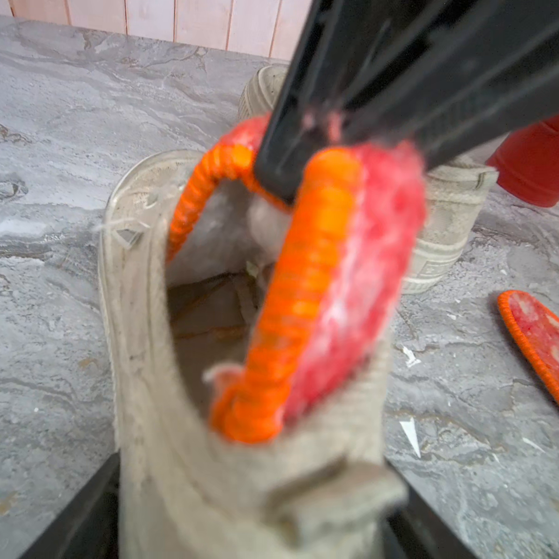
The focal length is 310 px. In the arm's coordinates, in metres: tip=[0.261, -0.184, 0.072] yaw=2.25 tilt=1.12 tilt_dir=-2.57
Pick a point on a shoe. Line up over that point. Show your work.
Shoe: pixel (461, 181)
Where the gripper would land: (216, 489)
Offset right in the image ≈ 0.132 m
Offset up in the image ≈ 0.143 m
Image right, in the arm's axes = (cos(yaw), sin(yaw)) = (cos(2.25), sin(2.25)) = (-0.628, 0.778)
Image up, in the arm's axes = (-sin(yaw), cos(yaw)) = (-0.778, -0.628)
Move = offset right * image right + offset up * image up = 0.132 * (-0.628, 0.778) + 0.143 * (-0.778, -0.628) = (-0.194, 0.013) m
New position = tip + move = (0.261, -0.184) + (-0.194, 0.013) = (0.067, -0.171) m
Length of the move = sqrt((-0.194)^2 + 0.013^2) = 0.194 m
Already lined up (within 0.02 m)? 0.194 >= 0.02, so no
